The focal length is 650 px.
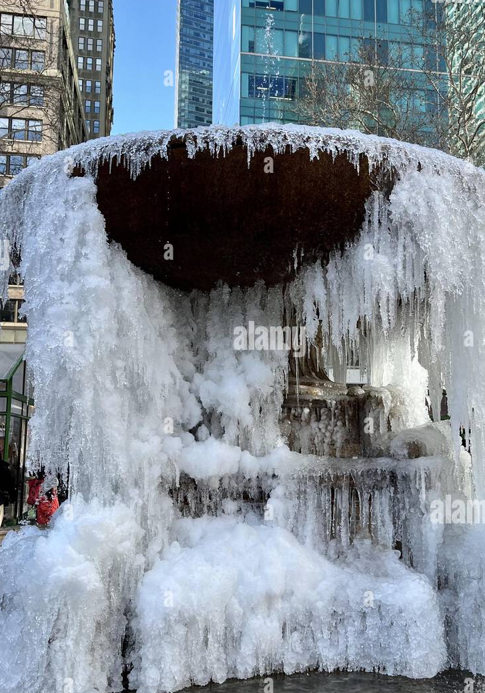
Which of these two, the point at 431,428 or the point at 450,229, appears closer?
the point at 450,229

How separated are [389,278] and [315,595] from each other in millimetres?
2432

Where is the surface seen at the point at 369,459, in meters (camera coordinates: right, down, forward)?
(1.09, 0.98, 5.56)

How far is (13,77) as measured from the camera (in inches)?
765

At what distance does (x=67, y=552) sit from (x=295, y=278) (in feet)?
9.81

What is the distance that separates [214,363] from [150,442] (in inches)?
41.8

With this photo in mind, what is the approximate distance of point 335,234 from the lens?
5.12 metres

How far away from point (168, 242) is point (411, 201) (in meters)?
1.86

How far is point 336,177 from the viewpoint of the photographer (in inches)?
185

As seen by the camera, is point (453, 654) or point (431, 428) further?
point (431, 428)

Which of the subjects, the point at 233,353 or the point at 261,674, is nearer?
the point at 261,674

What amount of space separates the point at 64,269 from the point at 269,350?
6.23 ft

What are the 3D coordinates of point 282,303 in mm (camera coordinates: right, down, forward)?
(369, -392, 5981)

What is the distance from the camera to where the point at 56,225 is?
16.0 feet

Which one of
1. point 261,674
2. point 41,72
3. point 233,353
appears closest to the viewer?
point 261,674

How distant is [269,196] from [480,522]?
2966 millimetres

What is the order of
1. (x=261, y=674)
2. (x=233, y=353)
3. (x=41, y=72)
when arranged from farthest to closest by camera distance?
(x=41, y=72) > (x=233, y=353) > (x=261, y=674)

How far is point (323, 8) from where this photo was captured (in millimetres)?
47004

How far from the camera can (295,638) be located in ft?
14.7

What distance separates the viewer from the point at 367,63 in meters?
18.8

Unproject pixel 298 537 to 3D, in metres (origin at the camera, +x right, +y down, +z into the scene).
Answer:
(0.44, 1.49, 5.02)

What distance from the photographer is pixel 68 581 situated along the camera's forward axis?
3923 millimetres

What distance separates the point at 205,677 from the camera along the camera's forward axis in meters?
4.21
